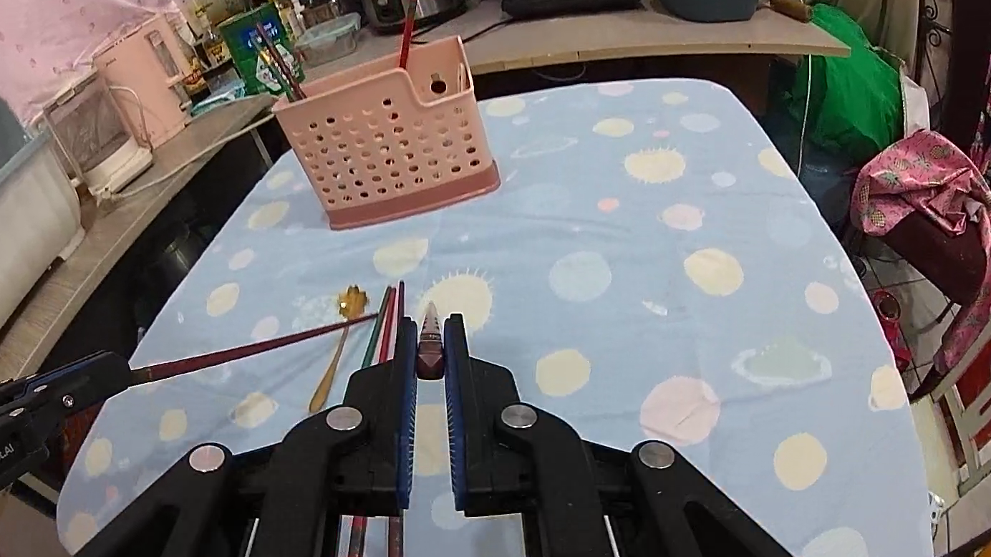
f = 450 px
**Tell me how wide the pink perforated utensil basket at [383, 147] is. Round it.**
18 cm.

**what depth is the gold spoon at [340, 347] at
Round it.**
34 cm.

